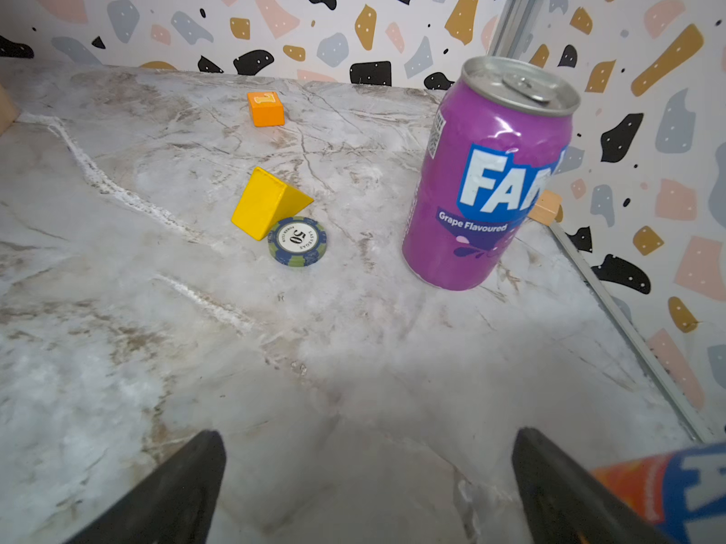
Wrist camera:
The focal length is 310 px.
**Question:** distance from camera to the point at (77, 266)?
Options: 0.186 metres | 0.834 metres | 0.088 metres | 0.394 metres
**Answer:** 0.186 metres

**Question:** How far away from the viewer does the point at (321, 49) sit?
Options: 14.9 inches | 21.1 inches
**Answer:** 14.9 inches

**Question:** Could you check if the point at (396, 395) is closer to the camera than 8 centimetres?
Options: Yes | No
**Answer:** No

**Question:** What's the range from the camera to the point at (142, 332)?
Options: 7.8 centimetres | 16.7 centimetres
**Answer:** 16.7 centimetres

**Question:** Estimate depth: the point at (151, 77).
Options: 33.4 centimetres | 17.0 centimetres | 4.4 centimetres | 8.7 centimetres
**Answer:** 33.4 centimetres

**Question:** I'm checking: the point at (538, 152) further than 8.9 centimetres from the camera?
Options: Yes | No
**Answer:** Yes

